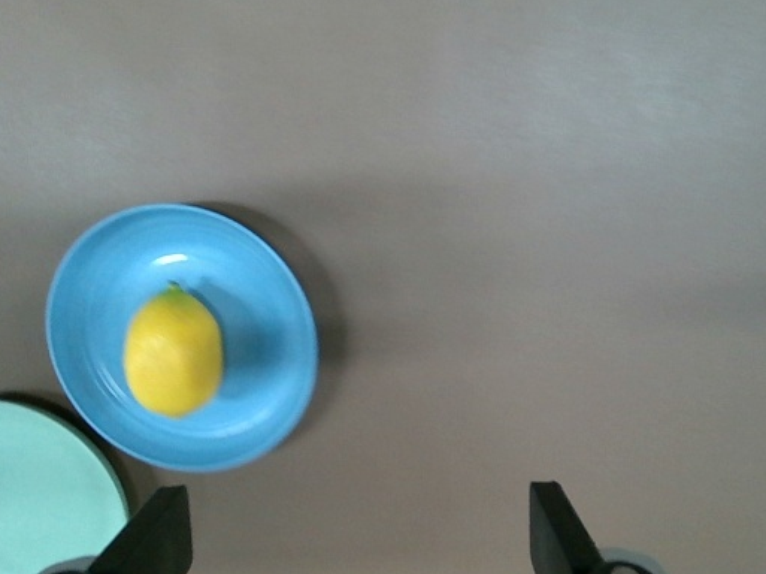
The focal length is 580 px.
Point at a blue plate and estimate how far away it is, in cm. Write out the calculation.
Location: (148, 247)
Edge pixels: (48, 338), (315, 338)
Span in pixels = 315 − 48 = 267 px
Actual span ≈ 19.8 cm
Depth = focal length × actual span / span in pixels = 580 × 19.8 / 267 = 43.0 cm
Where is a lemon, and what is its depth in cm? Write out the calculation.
Location: (175, 341)
Edge pixels: (138, 310), (207, 401)
Span in pixels = √((207 − 138)² + (401 − 310)²) = 114 px
Actual span ≈ 7.6 cm
Depth = focal length × actual span / span in pixels = 580 × 7.6 / 114 = 38.7 cm
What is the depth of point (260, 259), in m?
0.398
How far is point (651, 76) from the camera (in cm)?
36.7
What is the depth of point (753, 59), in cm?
35.9
